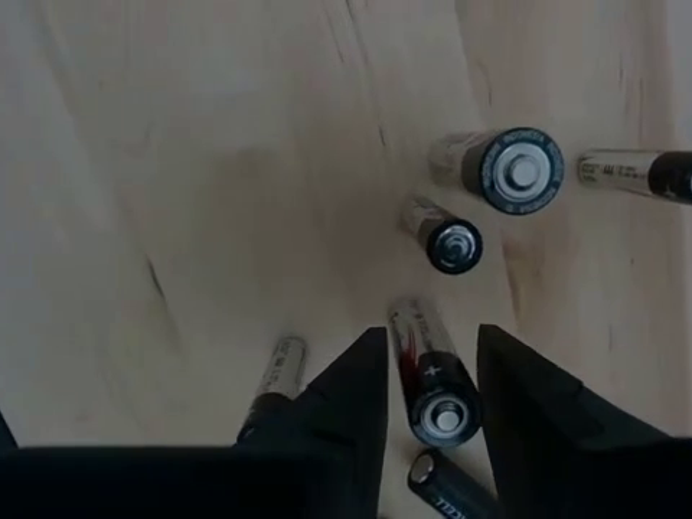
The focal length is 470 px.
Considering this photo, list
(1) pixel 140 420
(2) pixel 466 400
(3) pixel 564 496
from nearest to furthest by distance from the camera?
(3) pixel 564 496, (2) pixel 466 400, (1) pixel 140 420

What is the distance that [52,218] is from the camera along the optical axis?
12.5 centimetres

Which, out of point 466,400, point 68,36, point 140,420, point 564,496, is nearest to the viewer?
point 564,496

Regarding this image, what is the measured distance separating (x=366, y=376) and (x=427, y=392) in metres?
0.012

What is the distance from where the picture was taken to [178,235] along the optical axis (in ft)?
0.411

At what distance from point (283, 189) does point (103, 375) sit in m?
0.073

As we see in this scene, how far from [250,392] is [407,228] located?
65 millimetres

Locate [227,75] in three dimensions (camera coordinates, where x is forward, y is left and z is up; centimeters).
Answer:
(11.6, 2.9, 4.5)

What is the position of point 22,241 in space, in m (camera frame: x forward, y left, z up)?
(0.126, 0.083, 0.005)

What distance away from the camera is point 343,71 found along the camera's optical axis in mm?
115

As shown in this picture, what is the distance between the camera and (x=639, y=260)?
12.6 cm

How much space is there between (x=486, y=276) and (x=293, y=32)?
0.261 ft

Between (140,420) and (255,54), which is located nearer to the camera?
(255,54)

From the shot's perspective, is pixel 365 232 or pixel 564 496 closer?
pixel 564 496

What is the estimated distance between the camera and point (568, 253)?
0.412 ft

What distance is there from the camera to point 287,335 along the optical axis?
0.132 meters

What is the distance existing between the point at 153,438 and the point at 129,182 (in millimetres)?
74

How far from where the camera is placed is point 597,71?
0.114m

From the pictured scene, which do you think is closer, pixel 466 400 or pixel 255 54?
pixel 466 400

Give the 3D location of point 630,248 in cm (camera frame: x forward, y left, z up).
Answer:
(12.5, -7.9, 0.3)

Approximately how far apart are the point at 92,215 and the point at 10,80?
36 mm

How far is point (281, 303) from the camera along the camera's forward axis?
0.130 m

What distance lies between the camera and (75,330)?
132 mm
